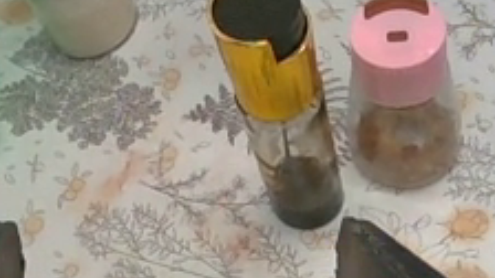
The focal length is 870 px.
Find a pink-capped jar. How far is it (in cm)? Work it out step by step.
Location: (401, 122)
Edge pixels: (352, 91), (454, 91)
Size in pixels = 454 - 352 = 102 px
Real size ~ 5.1 cm
Depth = focal length * real size / size in pixels = 870 * 5.1 / 102 = 43.5 cm
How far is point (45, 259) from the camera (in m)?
0.521
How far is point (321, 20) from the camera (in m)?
0.568
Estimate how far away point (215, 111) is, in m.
0.549
